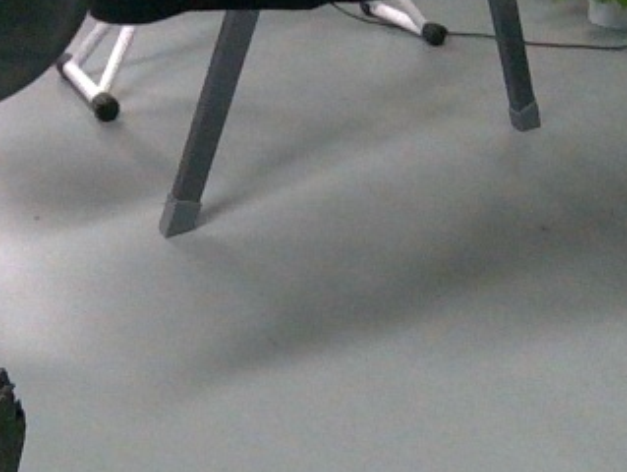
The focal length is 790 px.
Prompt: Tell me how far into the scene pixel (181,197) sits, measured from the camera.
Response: Somewhere near 1099 mm.

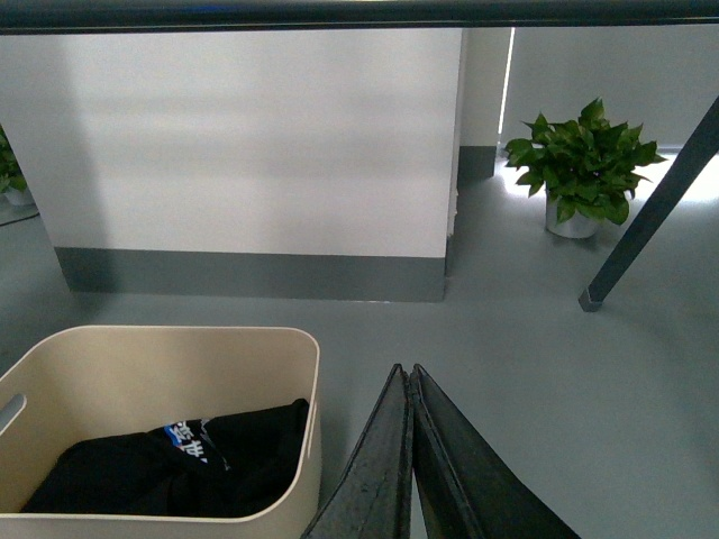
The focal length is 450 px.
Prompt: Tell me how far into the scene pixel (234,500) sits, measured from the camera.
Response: Somewhere near 498 mm.

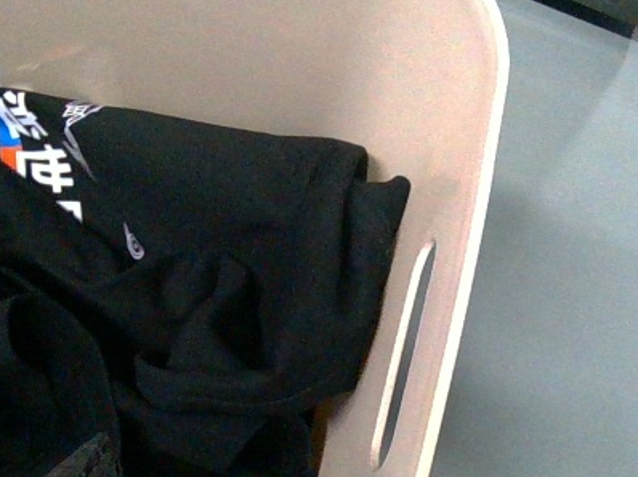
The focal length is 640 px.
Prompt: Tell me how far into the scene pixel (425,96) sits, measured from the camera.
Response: Somewhere near 235 mm.

